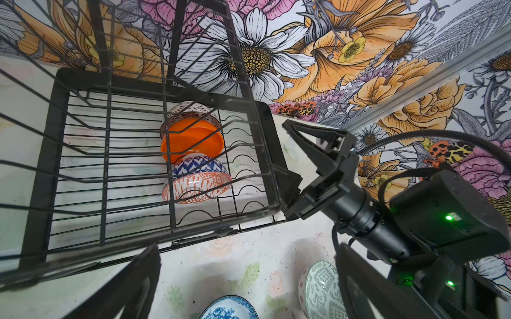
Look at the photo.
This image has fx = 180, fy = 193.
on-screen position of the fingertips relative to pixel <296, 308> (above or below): Above.
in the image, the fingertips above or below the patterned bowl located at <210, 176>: Below.
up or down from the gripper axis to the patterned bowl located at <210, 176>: Down.
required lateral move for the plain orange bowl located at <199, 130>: Left.
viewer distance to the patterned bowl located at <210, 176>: 0.29 m.
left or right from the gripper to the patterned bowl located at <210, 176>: Left.
